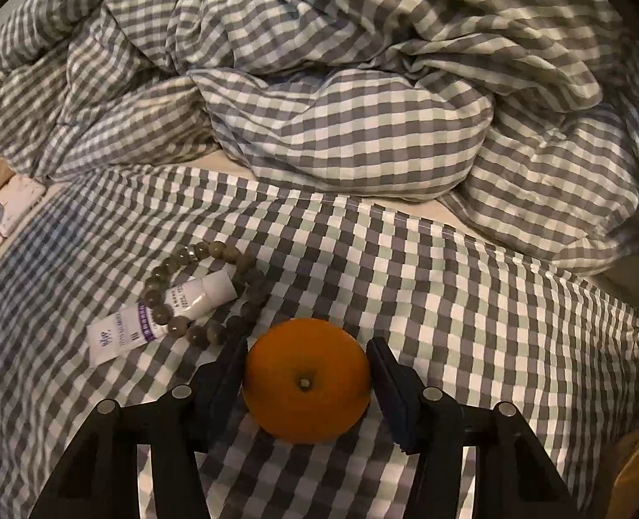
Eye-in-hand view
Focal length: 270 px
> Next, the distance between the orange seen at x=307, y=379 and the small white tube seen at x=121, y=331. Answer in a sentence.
The actual distance between the orange seen at x=307, y=379 and the small white tube seen at x=121, y=331 is close to 12.6 cm.
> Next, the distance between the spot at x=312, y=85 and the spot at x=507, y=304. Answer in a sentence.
The actual distance between the spot at x=312, y=85 and the spot at x=507, y=304 is close to 22.9 cm.
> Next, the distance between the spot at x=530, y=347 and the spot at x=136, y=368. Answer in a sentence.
The actual distance between the spot at x=530, y=347 and the spot at x=136, y=368 is close to 25.1 cm.
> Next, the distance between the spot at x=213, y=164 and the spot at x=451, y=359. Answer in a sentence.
The actual distance between the spot at x=213, y=164 and the spot at x=451, y=359 is close to 26.9 cm.
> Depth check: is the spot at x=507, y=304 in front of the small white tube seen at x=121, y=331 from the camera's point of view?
no
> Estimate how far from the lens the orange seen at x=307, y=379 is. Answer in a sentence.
The camera is separated from the orange seen at x=307, y=379 by 8.9 cm.
